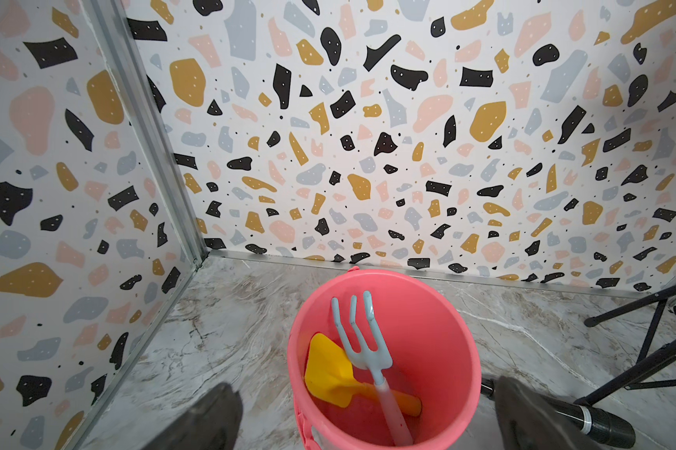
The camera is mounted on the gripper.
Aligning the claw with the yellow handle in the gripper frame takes 6.1 centimeters right and 27.7 centimeters down.
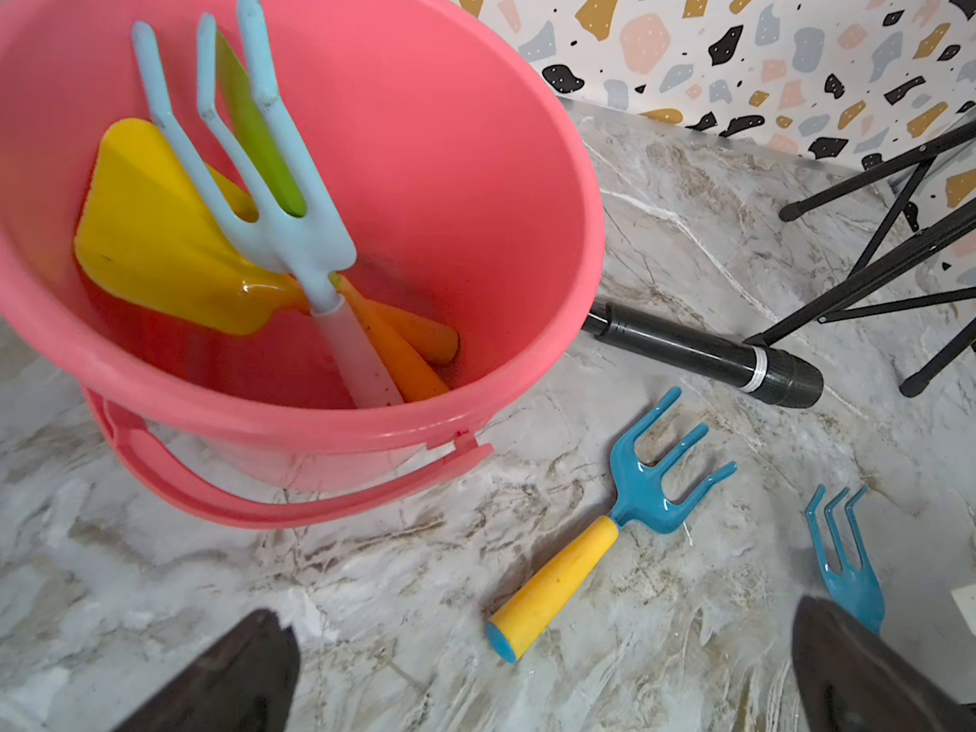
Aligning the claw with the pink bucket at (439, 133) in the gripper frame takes 5.7 centimeters left and 5.5 centimeters up.
